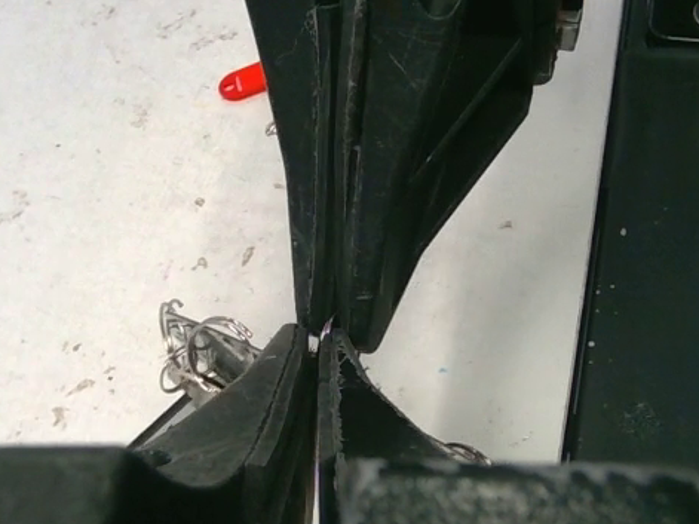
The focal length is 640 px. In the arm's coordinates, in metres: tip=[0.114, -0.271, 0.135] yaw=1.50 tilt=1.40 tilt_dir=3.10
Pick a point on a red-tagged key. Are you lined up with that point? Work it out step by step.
Red-tagged key: at (244, 80)
Going straight down, the gripper lands at: (371, 463)
Error right in the picture ≈ -0.070 m
Error up in the picture ≈ 0.216 m
Picture right, in the arm's axes = (cos(yaw), sin(yaw)) = (cos(1.50), sin(1.50)) = (0.071, 0.997)
Picture up, in the arm's axes = (-sin(yaw), cos(yaw)) = (-0.997, 0.071)
Move = error right × picture right + error up × picture up = -0.070 × (0.071, 0.997) + 0.216 × (-0.997, 0.071) = (-0.220, -0.054) m
Goal = tip + move = (0.114, -0.271) + (-0.220, -0.054) = (-0.106, -0.325) m
Distance to move = √((-0.220)² + (-0.054)²) = 0.227 m
Lined up (within 0.02 m)? 0.227 ≥ 0.02, so no
